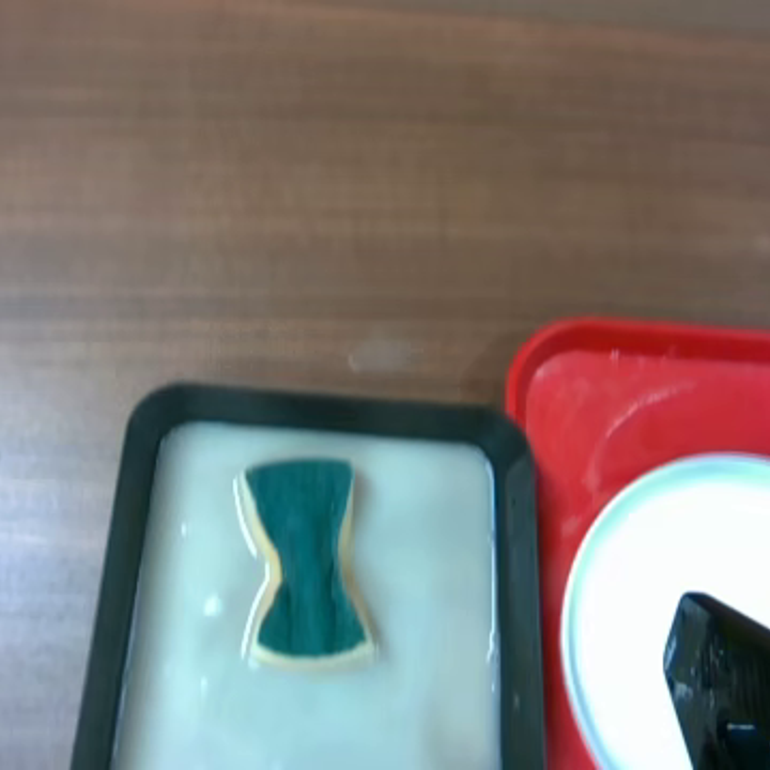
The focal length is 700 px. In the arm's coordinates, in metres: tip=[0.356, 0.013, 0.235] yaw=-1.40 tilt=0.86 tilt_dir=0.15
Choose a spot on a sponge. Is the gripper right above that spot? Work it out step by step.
Sponge: pixel (304, 561)
Spot straight below the gripper: (305, 665)
Offset right in the picture: about -0.001 m
Offset up in the picture: about 0.043 m
Picture right, in the arm's axes = (cos(yaw), sin(yaw)) = (cos(-1.40), sin(-1.40)) = (0.170, -0.985)
Picture up, in the arm's axes = (-sin(yaw), cos(yaw)) = (0.985, 0.170)
Move = offset right * picture right + offset up * picture up = -0.001 * (0.170, -0.985) + 0.043 * (0.985, 0.170) = (0.042, 0.008) m
Goal = tip + move = (0.356, 0.013) + (0.042, 0.008) = (0.398, 0.021) m
Distance to move = sqrt(0.042^2 + 0.008^2) = 0.043 m
Lined up (within 0.02 m)? 0.043 >= 0.02, so no
